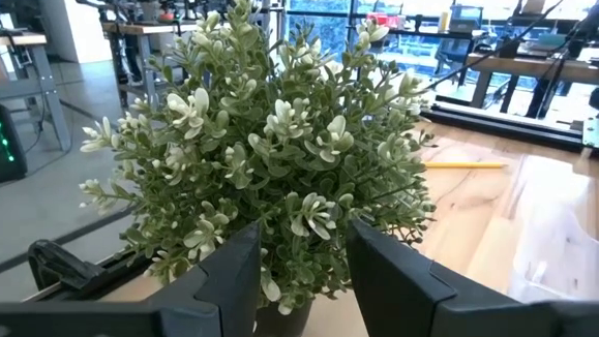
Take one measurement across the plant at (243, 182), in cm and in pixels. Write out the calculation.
Physical size ≈ 14.7 cm
Opposite edges: (148, 256), (395, 65)
Apparent size = √((395 − 148)² + (256 − 65)²) = 312 px
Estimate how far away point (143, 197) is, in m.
0.176
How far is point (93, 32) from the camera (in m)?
4.172
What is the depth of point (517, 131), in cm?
63.6
